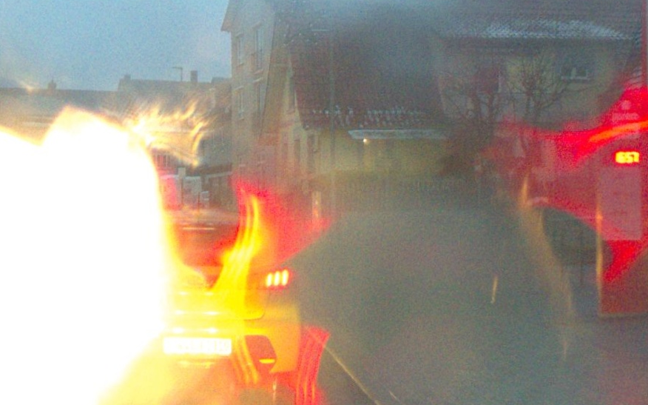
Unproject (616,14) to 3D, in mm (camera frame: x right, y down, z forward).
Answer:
(11356, -6987, 48109)

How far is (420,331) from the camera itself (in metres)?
13.8

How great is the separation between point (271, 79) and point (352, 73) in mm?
5124

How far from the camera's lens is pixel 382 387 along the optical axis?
32.0ft

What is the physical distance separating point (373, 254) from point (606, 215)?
15877mm

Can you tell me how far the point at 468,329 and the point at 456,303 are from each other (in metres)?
3.13

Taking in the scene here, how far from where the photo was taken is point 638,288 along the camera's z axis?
15002 millimetres

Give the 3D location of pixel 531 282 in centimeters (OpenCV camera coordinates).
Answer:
(316, 117, 1875)

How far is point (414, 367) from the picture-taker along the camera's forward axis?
10936mm

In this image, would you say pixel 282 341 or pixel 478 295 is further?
pixel 478 295

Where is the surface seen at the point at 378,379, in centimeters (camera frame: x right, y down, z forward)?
(45, 142, 1017)

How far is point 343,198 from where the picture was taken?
31.0m

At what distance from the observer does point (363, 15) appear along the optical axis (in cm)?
4594

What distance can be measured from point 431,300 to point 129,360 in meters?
9.10

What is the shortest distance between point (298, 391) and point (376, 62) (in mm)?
36448

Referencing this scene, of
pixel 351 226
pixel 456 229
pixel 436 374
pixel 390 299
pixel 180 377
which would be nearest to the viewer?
pixel 180 377

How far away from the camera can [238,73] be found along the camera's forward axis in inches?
2470

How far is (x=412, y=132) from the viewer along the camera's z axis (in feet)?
139

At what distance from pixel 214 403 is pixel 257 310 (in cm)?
73

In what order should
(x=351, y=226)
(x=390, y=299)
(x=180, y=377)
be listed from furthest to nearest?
(x=351, y=226)
(x=390, y=299)
(x=180, y=377)

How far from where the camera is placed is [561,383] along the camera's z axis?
9.91 m

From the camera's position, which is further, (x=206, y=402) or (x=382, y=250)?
(x=382, y=250)

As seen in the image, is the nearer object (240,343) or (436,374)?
(240,343)
